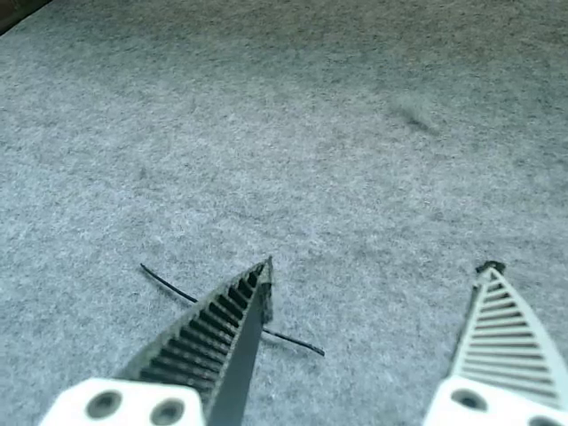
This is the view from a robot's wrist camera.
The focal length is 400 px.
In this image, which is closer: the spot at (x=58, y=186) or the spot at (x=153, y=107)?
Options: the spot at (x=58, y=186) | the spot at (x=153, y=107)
the spot at (x=58, y=186)
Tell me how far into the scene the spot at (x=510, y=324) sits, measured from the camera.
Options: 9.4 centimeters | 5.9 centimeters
9.4 centimeters
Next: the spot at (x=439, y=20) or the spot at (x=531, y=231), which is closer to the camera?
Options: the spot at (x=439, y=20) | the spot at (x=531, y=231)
the spot at (x=531, y=231)
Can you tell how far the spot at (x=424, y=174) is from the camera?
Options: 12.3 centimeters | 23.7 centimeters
23.7 centimeters
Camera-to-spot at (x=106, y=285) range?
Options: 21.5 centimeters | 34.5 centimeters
21.5 centimeters
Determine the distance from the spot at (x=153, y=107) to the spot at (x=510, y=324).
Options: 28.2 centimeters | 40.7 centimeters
28.2 centimeters
